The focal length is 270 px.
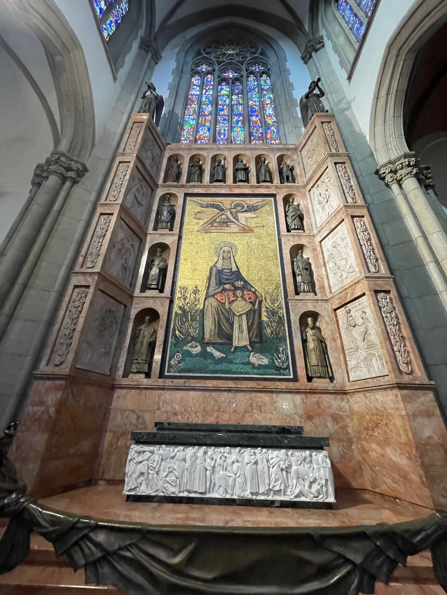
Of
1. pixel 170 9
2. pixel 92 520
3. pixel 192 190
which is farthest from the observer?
pixel 170 9

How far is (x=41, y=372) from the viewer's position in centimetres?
411

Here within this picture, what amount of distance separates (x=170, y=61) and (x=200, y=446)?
1443cm

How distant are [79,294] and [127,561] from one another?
420cm

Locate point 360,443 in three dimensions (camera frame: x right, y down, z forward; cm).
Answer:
(222, 238, 447)

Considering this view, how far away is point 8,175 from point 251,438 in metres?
10.4

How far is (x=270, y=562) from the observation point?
150cm

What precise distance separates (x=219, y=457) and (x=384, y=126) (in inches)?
319

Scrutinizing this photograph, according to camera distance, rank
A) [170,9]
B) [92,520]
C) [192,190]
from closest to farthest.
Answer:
[92,520] < [192,190] < [170,9]

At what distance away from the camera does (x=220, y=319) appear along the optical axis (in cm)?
576

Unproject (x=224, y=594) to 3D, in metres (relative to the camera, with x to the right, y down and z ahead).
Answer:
(0.00, 1.60, 1.48)

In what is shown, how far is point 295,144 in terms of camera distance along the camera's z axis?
8695mm

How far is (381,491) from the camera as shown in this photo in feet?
13.0

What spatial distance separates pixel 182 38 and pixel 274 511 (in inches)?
691

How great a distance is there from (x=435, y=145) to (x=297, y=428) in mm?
9414

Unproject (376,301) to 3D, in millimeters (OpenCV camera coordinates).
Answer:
(2654, 71, 4758)

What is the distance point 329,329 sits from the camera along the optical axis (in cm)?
553

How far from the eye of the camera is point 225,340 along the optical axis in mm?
5539

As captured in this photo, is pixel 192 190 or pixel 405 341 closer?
pixel 405 341

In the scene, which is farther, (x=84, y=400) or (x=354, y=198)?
(x=354, y=198)

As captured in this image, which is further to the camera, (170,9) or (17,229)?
(170,9)

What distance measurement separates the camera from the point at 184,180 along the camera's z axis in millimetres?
7844

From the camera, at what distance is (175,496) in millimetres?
3475
